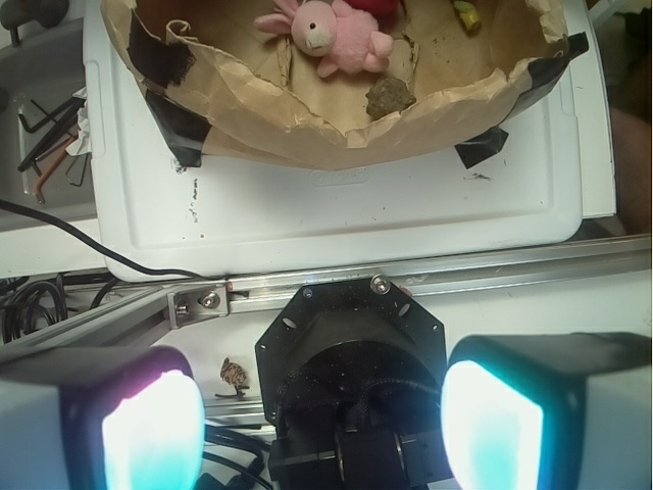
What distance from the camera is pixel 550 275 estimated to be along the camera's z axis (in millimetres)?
264

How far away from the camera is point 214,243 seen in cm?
27.6

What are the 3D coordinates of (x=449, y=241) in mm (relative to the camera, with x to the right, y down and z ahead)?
(110, -6, 265)

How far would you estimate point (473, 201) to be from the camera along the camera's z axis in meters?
0.26

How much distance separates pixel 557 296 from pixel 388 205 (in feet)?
0.54

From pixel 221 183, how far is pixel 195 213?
0.03 m

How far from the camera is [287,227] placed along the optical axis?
272mm

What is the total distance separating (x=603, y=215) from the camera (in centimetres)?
26.0

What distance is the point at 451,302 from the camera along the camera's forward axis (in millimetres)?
274

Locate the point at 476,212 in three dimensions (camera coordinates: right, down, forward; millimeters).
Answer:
(132, -29, 264)

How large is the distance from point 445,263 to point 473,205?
5.2 cm

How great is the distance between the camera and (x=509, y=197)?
26.2cm

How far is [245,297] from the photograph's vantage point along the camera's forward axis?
0.920ft

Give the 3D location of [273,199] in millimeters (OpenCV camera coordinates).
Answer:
(-30, -40, 272)

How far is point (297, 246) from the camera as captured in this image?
0.27 metres

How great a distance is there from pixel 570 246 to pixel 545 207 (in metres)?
0.04

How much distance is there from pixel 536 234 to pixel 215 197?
0.26 metres

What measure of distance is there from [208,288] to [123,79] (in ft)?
0.63
